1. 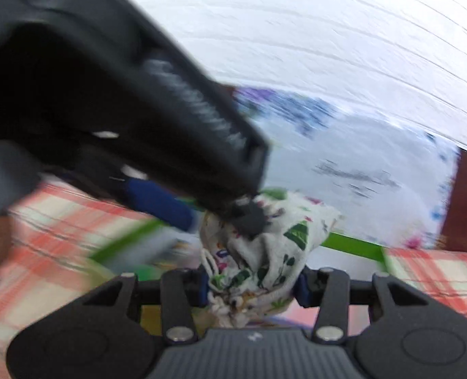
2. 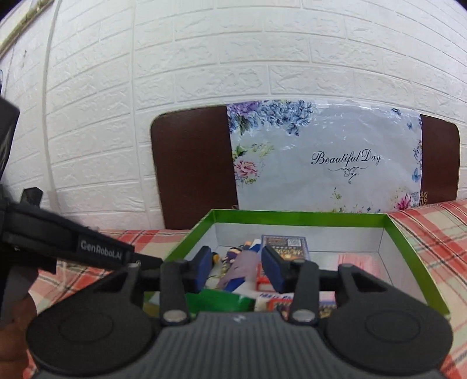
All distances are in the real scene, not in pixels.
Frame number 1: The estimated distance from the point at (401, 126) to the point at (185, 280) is 18.4 inches.
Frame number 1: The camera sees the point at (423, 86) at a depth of 14.8 inches.
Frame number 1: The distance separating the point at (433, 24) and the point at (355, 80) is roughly 10.9 inches.
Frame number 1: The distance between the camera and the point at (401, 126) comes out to 15.2 inches.
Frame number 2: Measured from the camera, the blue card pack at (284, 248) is 9.6 inches away.
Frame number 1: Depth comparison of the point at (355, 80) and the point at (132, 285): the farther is the point at (355, 80).
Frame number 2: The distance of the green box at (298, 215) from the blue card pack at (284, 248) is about 2.9 inches.
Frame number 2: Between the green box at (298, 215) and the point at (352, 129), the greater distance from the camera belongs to the point at (352, 129).
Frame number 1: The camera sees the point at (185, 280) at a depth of 3.6 inches.
